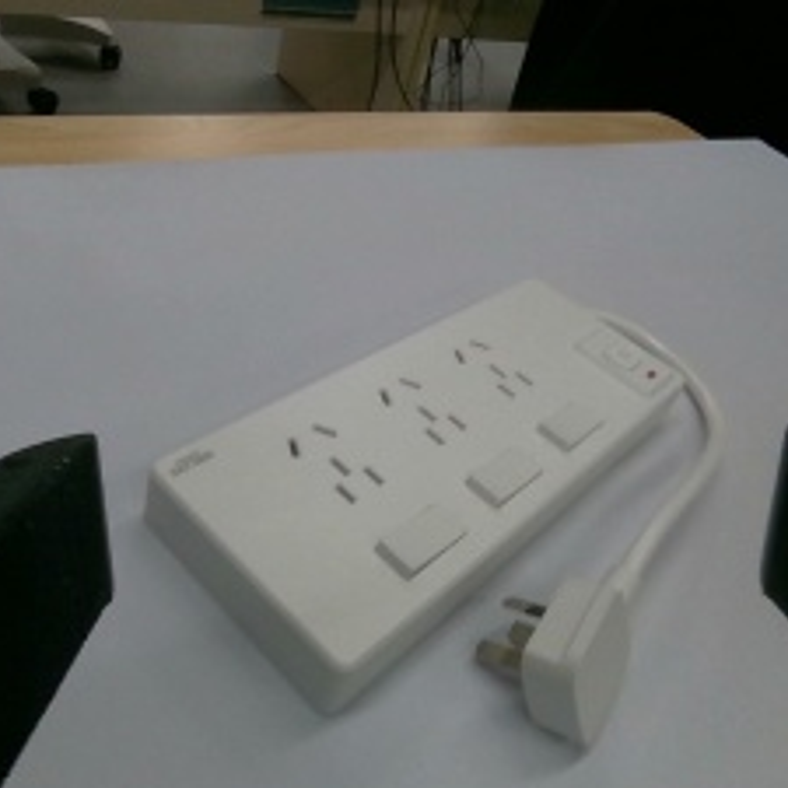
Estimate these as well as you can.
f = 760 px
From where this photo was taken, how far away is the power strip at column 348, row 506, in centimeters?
The depth is 23.1 centimeters.

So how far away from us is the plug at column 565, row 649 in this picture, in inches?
I'd estimate 7.9 inches.

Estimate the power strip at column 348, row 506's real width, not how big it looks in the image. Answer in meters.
About 0.085 meters across.

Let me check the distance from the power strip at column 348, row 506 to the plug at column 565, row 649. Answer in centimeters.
Best guess: 7.4 centimeters.

